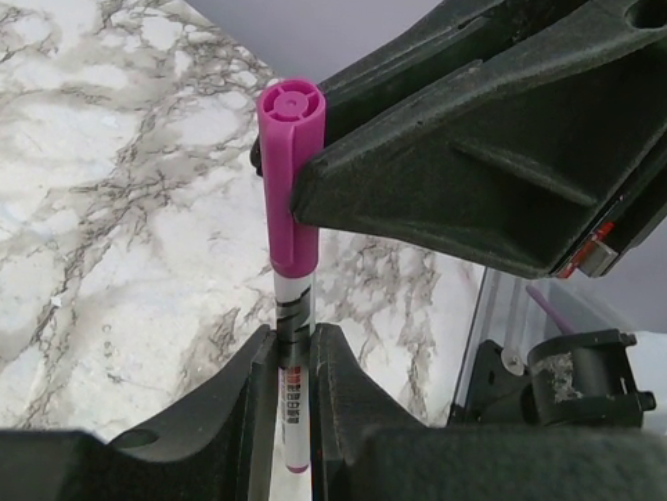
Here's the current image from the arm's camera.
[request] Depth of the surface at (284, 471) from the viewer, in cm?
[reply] 37.3
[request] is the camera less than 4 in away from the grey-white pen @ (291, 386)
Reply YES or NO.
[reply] NO
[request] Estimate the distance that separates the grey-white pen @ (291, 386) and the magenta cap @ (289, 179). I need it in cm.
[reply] 7.2
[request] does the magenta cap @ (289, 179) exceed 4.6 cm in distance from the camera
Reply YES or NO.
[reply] YES
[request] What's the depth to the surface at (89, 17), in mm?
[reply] 515
